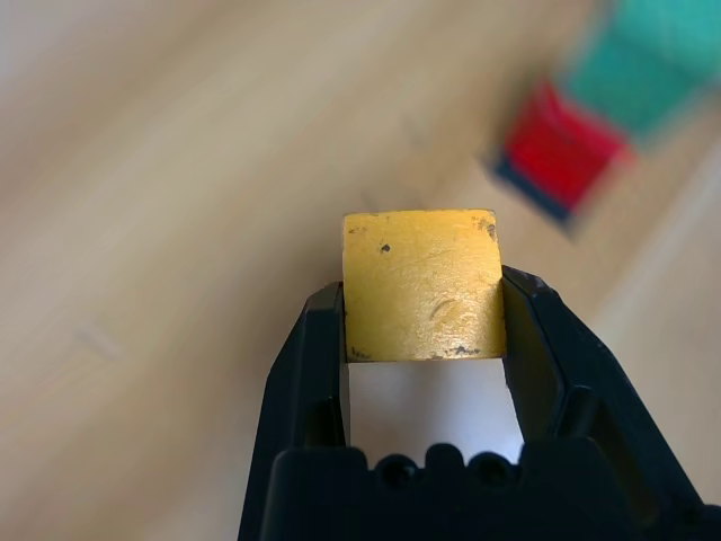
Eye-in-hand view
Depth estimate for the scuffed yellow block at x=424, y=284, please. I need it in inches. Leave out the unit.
4.5
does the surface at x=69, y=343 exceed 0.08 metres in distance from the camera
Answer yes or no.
yes
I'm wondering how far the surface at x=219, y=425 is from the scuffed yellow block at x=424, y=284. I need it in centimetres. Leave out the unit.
10.8
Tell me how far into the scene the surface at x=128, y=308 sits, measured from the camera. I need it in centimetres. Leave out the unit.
18.5
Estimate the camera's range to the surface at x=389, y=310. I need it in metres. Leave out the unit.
0.113
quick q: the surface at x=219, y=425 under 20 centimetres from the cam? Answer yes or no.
yes
